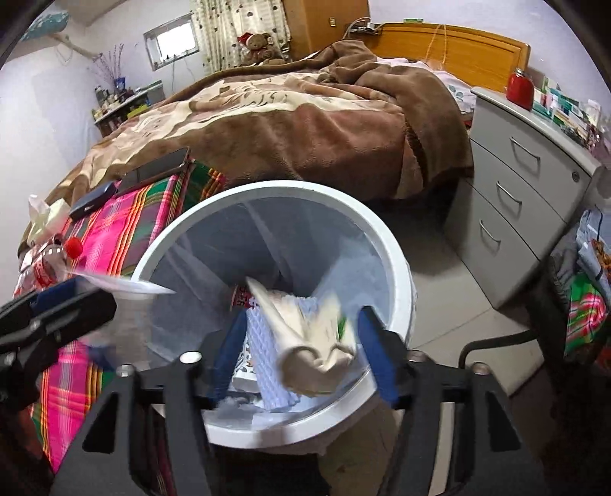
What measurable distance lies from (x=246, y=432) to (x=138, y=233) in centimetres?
25.4

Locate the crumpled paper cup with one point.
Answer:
(313, 343)

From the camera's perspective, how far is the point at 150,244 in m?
0.228

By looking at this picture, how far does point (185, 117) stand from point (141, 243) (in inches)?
34.68

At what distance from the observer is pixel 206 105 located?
79.6cm

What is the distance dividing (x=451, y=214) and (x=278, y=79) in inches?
39.94

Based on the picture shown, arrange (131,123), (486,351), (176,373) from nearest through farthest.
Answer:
(176,373) < (486,351) < (131,123)

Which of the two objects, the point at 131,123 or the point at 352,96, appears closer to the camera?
the point at 352,96

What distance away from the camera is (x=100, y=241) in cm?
25.0

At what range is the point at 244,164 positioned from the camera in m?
0.510

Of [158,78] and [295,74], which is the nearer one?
[295,74]

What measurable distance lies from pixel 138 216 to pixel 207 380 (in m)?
0.291

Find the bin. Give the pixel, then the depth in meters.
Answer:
[397, 267], 0.156 meters

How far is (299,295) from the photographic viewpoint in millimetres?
316

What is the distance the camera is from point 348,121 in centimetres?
51.5

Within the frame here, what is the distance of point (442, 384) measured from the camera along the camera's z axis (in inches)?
2.39

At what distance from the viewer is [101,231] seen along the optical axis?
26.7 cm

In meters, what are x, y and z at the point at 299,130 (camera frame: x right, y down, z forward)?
(0.002, -0.297, 0.513)

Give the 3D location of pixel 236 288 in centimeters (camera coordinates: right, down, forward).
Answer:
(-7.7, 4.3, 28.4)
